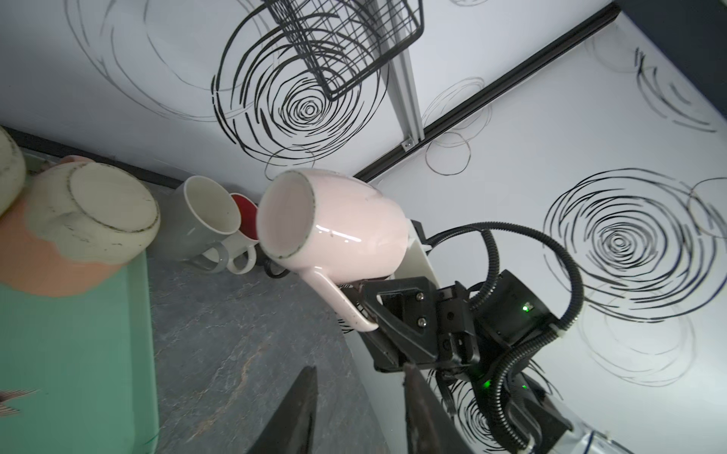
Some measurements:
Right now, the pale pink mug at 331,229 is seven centimetres from the gripper tips.
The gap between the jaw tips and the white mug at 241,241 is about thirty-five centimetres.
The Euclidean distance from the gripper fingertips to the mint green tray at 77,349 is twenty-nine centimetres.
